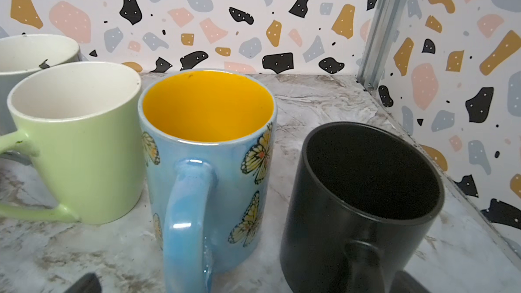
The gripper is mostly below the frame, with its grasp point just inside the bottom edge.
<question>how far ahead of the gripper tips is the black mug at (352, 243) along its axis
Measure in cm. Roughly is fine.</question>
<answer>5 cm</answer>
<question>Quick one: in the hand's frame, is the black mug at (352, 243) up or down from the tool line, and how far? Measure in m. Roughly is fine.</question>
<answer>Down 0.03 m</answer>
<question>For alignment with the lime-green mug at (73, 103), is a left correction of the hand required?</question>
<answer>Yep</answer>
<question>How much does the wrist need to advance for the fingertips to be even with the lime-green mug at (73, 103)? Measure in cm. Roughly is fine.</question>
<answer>14 cm</answer>
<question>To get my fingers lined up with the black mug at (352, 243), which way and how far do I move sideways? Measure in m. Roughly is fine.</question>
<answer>Right 0.05 m</answer>
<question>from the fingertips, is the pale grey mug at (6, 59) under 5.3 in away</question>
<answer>Nope</answer>
